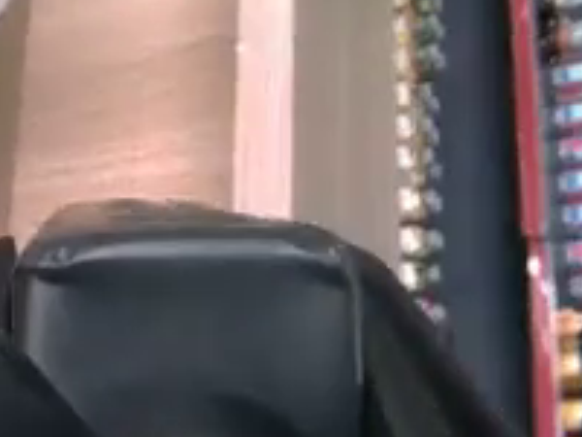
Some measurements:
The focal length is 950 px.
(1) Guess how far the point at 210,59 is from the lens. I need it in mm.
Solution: 638 millimetres.
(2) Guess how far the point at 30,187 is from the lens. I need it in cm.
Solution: It's roughly 64.5 centimetres from the lens.
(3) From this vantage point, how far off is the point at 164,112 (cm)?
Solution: Its depth is about 63.6 centimetres.
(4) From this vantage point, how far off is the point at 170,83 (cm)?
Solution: About 64.2 centimetres from the camera.
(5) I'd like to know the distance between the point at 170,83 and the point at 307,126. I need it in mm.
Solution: Somewhere around 229 millimetres.
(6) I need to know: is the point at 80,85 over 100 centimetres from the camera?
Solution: No.
